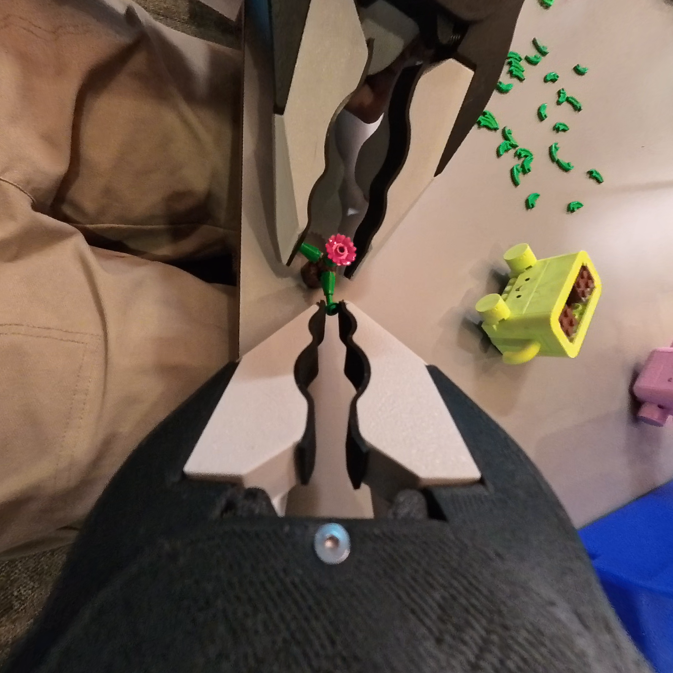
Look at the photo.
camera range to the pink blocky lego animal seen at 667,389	9 inches
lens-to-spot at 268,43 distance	7 inches
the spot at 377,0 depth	4 inches
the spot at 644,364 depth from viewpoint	10 inches
